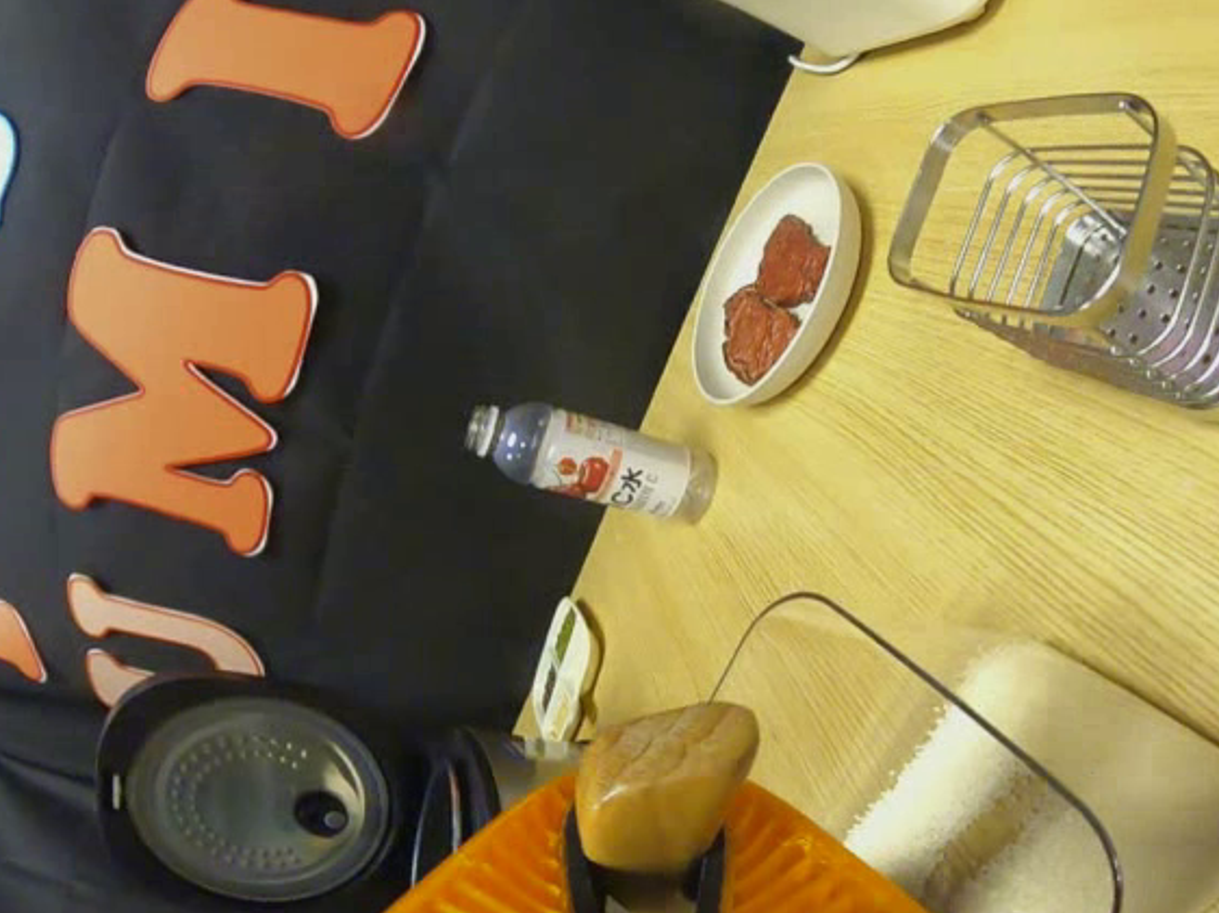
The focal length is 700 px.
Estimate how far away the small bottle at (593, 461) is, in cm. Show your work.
Real span: about 18.4 cm
Edge pixels: (466, 425), (712, 495)
Span in the image = sqrt((712 - 466)^2 + (495 - 425)^2) = 256 px
Depth = focal length * real span / span in the image = 700 * 18.4 / 256 = 50.3 cm
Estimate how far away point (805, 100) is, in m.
0.527
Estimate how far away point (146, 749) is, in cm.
31.6
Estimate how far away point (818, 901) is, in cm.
7.9
